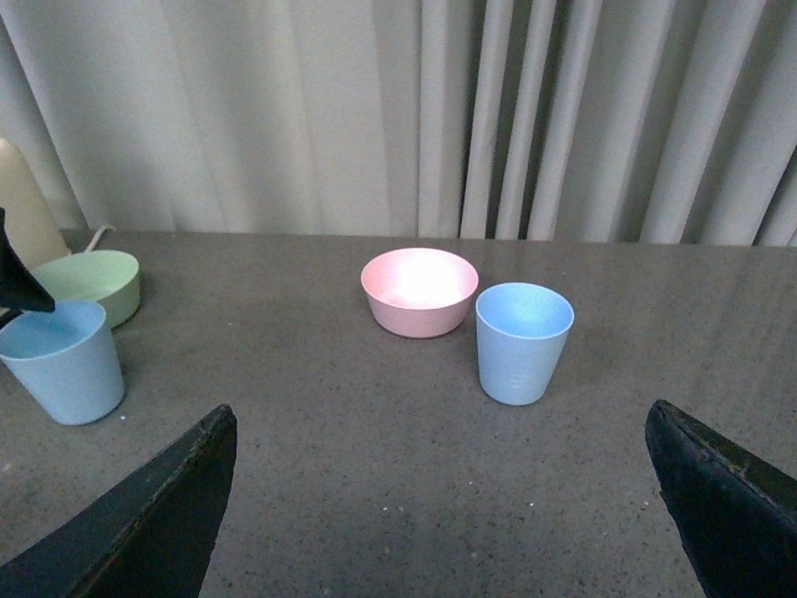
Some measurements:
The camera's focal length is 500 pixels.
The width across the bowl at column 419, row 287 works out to 11.1 cm.
